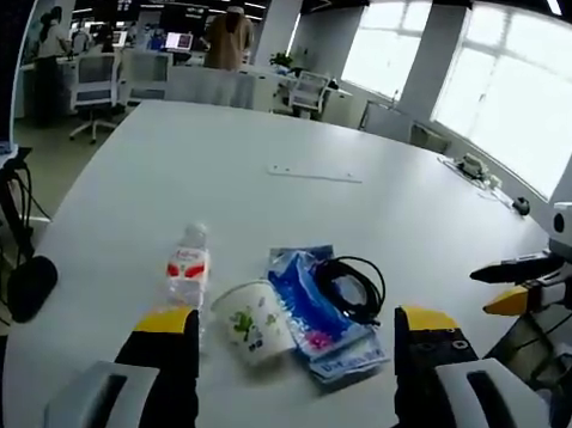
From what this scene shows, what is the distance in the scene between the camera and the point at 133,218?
363 millimetres

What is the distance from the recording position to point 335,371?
0.760 feet

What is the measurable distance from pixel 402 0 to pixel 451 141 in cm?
266.0

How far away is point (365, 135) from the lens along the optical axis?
128.0 centimetres

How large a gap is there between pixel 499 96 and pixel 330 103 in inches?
92.51

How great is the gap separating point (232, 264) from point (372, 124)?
157.5 centimetres

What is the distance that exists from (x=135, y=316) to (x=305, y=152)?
2.244ft

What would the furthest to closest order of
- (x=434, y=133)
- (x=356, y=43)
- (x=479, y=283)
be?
1. (x=356, y=43)
2. (x=434, y=133)
3. (x=479, y=283)

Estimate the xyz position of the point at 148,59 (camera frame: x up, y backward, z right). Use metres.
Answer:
(1.523, -1.914, -1.404)

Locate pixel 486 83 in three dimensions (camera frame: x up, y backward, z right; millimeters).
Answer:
(1408, -1827, 2181)

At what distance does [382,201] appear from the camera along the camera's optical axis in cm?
64.7

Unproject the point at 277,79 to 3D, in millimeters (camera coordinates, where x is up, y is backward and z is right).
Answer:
(1925, -3270, -146)

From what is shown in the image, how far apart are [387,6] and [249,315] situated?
4.924 meters

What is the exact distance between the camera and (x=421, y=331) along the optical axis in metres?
0.073

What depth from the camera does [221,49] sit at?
2227 mm

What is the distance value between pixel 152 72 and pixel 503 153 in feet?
12.081

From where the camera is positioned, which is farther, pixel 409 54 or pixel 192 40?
pixel 409 54

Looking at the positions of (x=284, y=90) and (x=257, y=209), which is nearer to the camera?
(x=257, y=209)

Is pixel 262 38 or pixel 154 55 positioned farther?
pixel 262 38

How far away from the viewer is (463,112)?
7.166 feet

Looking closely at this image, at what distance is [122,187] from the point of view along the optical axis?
416 mm

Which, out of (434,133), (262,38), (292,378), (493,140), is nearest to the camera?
(292,378)

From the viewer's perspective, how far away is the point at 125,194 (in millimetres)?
401
